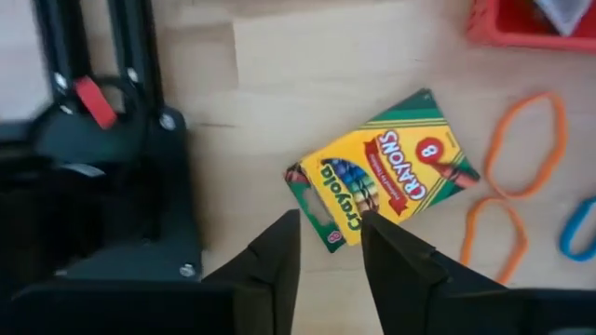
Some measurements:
is the crayon box seen at [382, 181] close enough for the fingertips if they can only reach 6 in? Write 1 for yes and 0 for no. -> 1
Does the crayon box seen at [382, 181] need to move down or up in the image so that it reaches the red basket seen at [535, 22]? -> up
Is the red basket seen at [535, 22] hovering to the left of the claw? Write 1 for yes and 0 for no. -> 0
Would moving the gripper ahead by 7 in leave its fingertips short of the red basket seen at [535, 22]? Write 1 for yes and 0 for no. -> 0
